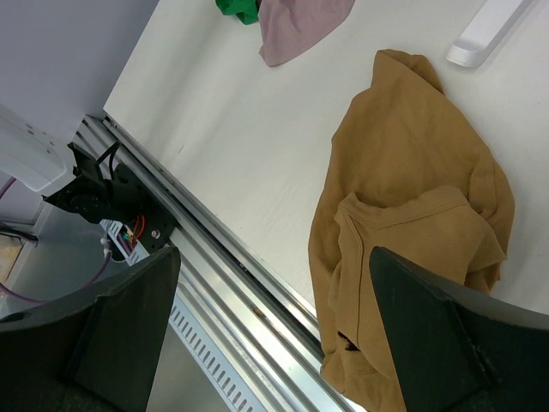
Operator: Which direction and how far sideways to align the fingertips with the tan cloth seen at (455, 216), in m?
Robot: 0.13 m to the right
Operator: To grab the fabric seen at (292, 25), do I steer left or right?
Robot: right
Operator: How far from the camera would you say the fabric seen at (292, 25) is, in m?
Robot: 0.45 m
